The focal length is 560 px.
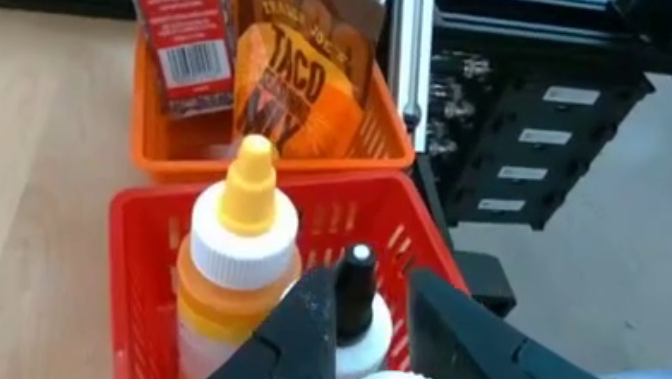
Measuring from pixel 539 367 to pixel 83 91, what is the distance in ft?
0.983

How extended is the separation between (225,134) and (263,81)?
0.049 meters

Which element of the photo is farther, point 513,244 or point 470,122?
point 513,244

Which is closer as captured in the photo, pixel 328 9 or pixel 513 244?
pixel 328 9

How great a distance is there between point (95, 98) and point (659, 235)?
5.380 feet

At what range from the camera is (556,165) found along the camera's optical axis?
19.36 inches

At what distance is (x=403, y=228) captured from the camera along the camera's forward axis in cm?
22.0

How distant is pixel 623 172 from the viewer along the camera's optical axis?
1.735 m

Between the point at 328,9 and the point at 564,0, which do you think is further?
the point at 564,0

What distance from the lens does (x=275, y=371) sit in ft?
0.214

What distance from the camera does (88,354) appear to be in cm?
20.6

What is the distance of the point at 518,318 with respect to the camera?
50.07 inches

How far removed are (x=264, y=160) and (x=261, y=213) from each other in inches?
0.56

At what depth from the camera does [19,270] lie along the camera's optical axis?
22.5 centimetres

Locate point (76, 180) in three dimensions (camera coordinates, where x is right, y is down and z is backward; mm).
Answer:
(-125, -4, -262)

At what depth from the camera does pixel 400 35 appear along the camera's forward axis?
1.038 ft

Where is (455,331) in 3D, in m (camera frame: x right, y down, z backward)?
(0.016, 0.020, -0.077)
